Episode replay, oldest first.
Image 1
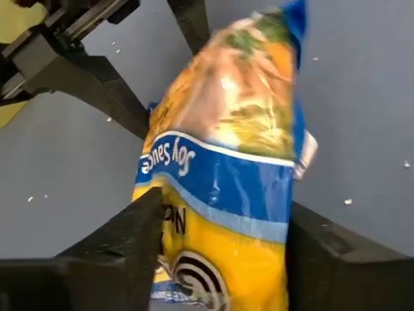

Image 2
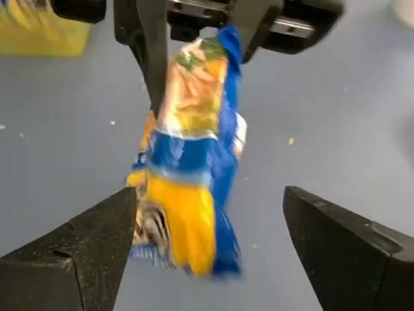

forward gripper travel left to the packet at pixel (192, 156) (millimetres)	14
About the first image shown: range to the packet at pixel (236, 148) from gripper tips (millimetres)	37
